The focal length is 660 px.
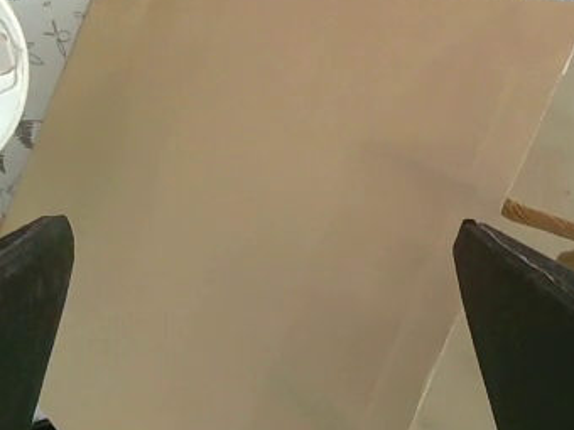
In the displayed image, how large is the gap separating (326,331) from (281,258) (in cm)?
3.2

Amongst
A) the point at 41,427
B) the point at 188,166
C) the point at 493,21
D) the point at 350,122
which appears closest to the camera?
the point at 493,21

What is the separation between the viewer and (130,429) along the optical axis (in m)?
0.263

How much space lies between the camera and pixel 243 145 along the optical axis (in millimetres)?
258

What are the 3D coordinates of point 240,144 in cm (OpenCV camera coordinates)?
(-1.8, -2.8, 25.9)

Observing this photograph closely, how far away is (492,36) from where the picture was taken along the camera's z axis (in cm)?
20.3

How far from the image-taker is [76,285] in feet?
0.998

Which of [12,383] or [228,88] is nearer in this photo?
[12,383]

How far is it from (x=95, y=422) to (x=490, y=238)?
203 millimetres

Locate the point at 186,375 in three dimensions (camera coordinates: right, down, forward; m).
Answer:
(-0.037, 0.059, 0.251)

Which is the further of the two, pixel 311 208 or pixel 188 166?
pixel 188 166

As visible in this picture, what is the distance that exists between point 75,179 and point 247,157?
0.372ft

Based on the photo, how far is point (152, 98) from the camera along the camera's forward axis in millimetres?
300

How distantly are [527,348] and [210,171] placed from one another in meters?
0.174

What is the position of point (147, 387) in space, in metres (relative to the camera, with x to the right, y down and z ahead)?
(-0.054, 0.066, 0.262)

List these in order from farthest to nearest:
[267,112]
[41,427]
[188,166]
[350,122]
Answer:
[41,427]
[188,166]
[267,112]
[350,122]

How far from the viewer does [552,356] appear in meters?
0.103

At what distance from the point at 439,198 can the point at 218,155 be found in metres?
0.098

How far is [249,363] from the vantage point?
234 mm

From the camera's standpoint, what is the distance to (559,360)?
0.331 ft

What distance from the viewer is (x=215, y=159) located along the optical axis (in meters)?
0.266

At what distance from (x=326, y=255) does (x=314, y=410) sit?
4.9 cm

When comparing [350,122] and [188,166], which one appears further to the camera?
[188,166]
